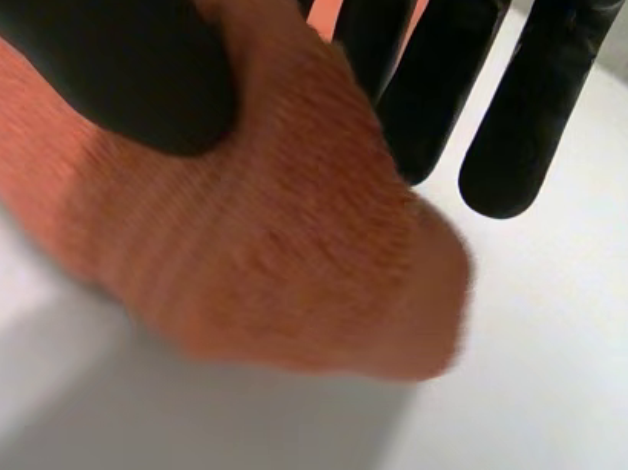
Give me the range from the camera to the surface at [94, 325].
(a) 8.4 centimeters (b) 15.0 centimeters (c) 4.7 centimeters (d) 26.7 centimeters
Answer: b
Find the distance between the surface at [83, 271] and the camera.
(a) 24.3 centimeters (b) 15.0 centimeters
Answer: b
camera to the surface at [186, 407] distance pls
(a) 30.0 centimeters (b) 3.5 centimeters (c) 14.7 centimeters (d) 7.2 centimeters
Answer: c
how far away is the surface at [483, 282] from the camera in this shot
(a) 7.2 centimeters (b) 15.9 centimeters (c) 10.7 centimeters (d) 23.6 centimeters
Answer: d
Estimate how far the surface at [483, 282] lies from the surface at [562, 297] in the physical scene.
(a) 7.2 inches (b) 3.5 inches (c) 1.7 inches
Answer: c
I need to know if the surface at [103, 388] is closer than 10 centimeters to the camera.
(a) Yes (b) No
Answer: b
